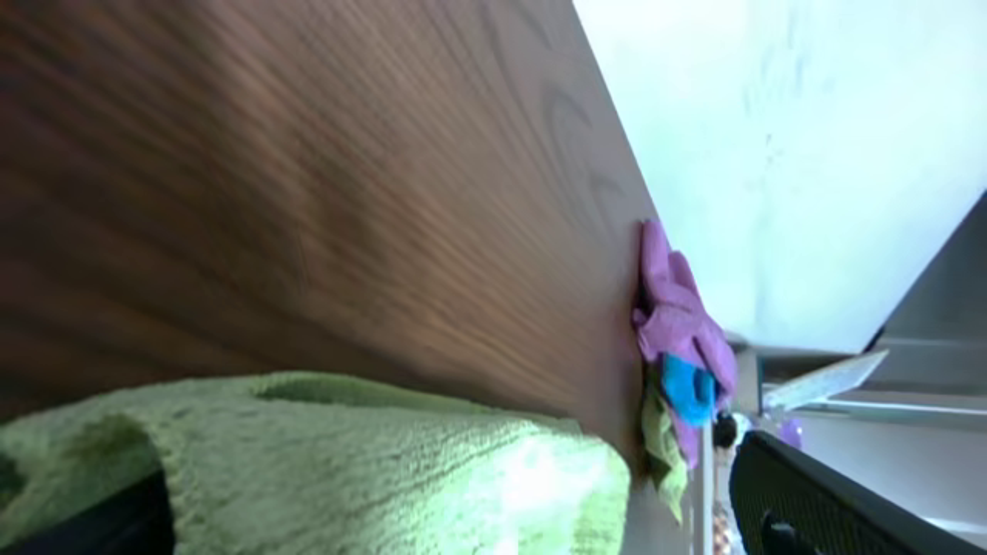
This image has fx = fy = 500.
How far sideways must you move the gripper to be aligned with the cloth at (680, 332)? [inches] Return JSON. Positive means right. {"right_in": 6.9}
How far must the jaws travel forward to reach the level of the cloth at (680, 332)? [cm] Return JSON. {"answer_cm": 33.8}
